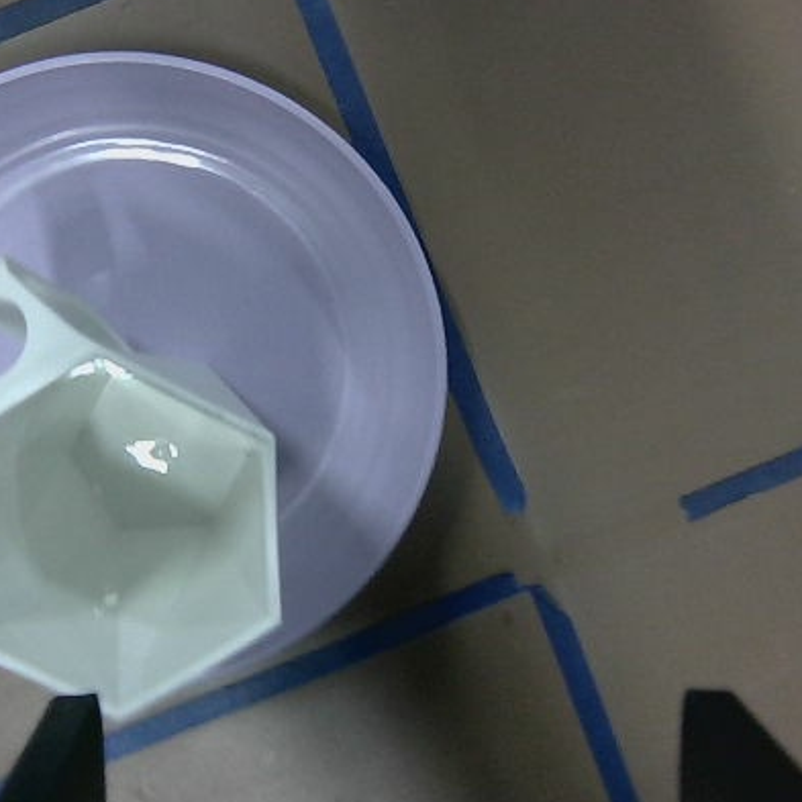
[request] In the wrist-mounted camera's frame, is an up or a down shift needed to point at the plate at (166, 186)?
[reply] up
[request] Robot, how far forward along the tool axis is the plate from your fingertips, in m? No need to be exact. Just the number.
[reply] 0.16
[request] lateral offset of the plate from the end effector's fingertips. In m, please. No need to be exact. Just the number. Count right as positive.
[reply] -0.06
